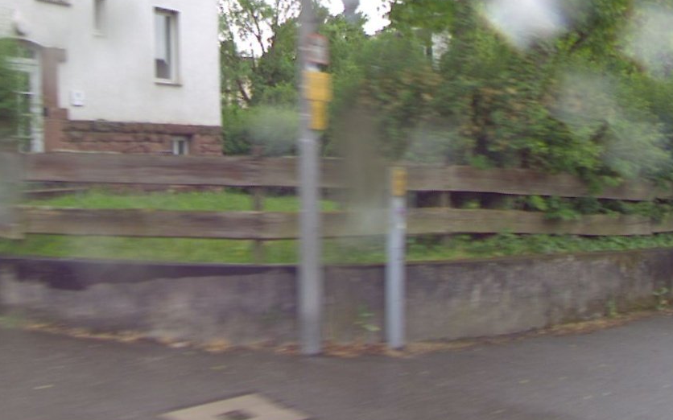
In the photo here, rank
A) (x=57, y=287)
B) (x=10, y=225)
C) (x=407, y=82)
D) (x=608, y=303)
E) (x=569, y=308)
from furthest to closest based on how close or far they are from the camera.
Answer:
(x=608, y=303)
(x=569, y=308)
(x=407, y=82)
(x=10, y=225)
(x=57, y=287)

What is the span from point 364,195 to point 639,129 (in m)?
3.50

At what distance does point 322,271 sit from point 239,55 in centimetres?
3434

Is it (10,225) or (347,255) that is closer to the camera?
(10,225)

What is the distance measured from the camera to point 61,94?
14697 millimetres

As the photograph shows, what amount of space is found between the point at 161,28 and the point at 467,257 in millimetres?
14348

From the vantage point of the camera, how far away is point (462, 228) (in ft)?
26.1

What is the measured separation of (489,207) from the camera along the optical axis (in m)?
8.22

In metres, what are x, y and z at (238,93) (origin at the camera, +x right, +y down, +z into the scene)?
(-4.81, -5.51, 38.91)

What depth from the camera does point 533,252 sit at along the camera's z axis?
7.77 m

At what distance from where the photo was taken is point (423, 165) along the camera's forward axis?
7573 mm

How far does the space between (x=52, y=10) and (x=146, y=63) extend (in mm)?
2798

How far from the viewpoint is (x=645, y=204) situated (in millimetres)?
10483

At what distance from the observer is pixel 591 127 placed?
857 cm

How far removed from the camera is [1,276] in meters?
5.80

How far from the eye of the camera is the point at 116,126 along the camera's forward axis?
1590 cm

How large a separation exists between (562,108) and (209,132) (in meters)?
11.2

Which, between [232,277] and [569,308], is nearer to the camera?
[232,277]

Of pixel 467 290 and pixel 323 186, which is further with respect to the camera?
pixel 467 290

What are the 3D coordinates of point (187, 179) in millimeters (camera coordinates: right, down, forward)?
(-1221, -242, 6455)

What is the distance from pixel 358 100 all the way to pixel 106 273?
10.7 feet

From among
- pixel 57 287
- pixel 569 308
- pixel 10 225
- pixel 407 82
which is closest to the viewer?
pixel 57 287

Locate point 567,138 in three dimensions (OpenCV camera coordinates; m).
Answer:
(2.34, -0.72, 8.84)
